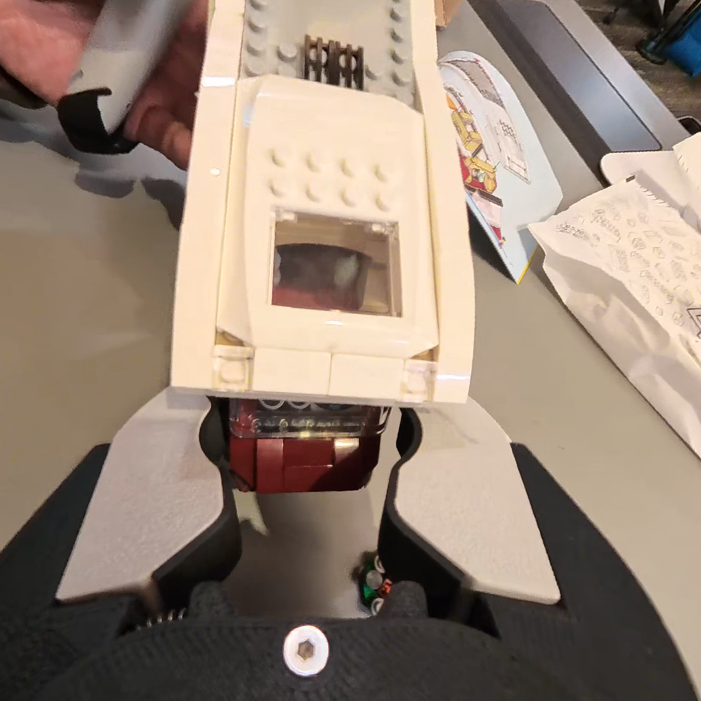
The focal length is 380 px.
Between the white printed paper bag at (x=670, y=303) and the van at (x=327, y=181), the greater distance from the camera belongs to the white printed paper bag.
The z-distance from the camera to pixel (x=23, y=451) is 14.6 cm.
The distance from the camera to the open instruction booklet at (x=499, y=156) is 30.3 cm.
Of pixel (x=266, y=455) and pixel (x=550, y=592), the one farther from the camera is pixel (x=266, y=455).
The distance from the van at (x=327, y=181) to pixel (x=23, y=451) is 17.2 cm.
